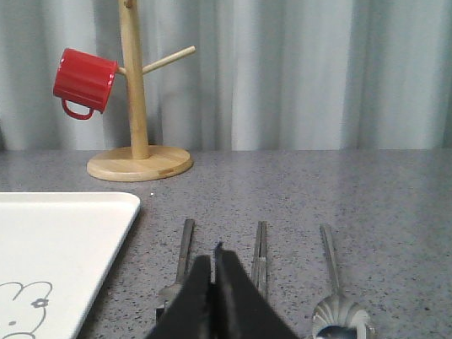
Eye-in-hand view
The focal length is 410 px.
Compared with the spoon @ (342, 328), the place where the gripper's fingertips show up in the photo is higher.
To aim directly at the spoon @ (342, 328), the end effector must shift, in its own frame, down.
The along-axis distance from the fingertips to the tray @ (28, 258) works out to 20.7 cm.
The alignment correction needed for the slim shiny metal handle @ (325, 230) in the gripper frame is 10.7 cm to the right and 12.1 cm down.
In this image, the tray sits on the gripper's left.
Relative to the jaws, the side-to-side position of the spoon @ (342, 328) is 7.8 cm to the right.
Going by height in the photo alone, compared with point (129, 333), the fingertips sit higher.
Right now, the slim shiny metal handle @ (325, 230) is 30.0 cm from the gripper tips.
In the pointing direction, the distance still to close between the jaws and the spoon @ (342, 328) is 10.8 cm.
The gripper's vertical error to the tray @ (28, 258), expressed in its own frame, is 12.3 cm down.
